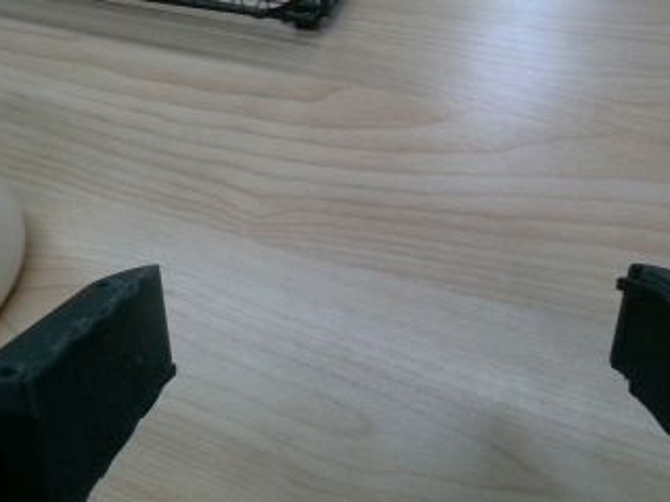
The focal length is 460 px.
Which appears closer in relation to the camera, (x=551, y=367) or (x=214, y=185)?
(x=551, y=367)

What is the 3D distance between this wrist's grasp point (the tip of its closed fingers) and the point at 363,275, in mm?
38

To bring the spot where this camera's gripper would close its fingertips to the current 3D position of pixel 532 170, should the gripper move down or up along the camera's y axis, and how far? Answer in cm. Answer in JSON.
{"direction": "up", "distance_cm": 3.7}

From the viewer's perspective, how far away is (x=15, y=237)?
151 mm

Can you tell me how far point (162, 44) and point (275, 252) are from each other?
133mm

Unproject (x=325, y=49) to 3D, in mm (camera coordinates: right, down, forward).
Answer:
(-4, -95, 213)

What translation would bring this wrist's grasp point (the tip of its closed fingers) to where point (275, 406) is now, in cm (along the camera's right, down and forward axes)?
(-3.0, 3.8, 1.7)

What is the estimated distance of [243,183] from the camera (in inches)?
6.80

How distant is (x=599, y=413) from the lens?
0.123m

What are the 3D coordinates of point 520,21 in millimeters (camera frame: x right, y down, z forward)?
(91, -113, 219)

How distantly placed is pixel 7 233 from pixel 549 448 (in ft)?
0.571

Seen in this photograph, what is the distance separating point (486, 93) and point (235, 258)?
0.417 feet

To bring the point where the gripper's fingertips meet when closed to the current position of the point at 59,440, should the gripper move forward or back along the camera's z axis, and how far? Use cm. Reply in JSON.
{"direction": "back", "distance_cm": 5.2}

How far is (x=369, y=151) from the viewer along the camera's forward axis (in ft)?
0.585

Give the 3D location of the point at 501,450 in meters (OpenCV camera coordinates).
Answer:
(0.044, 0.053, 0.119)

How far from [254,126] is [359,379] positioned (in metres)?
0.112

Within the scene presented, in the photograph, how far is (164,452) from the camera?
0.124 meters

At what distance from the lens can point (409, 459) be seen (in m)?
0.120

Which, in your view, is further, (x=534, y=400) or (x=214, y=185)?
(x=214, y=185)

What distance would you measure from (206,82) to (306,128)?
0.055 metres

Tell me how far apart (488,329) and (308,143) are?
9.9 cm

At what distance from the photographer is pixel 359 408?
127mm

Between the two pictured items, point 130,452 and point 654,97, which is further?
point 654,97

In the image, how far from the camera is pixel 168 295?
149mm

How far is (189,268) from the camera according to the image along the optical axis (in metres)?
0.154

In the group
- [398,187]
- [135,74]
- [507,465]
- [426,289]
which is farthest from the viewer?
[135,74]

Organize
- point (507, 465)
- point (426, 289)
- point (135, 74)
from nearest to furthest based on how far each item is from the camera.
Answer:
point (507, 465) → point (426, 289) → point (135, 74)
